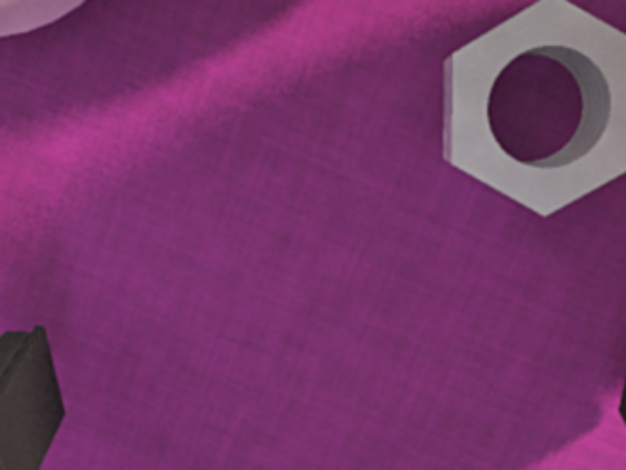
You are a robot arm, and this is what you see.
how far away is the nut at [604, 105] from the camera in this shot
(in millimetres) 100 mm
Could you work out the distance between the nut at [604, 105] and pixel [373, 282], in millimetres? 43 mm
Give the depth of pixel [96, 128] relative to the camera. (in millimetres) 118 mm
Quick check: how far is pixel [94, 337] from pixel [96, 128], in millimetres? 35 mm
